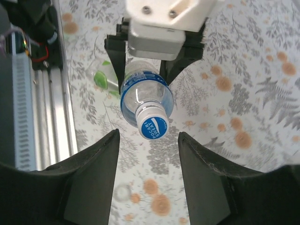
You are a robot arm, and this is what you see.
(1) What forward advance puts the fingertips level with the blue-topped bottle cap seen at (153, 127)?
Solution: In the gripper's forward direction, the gap from the tips to the blue-topped bottle cap seen at (153, 127) measures 0.018 meters.
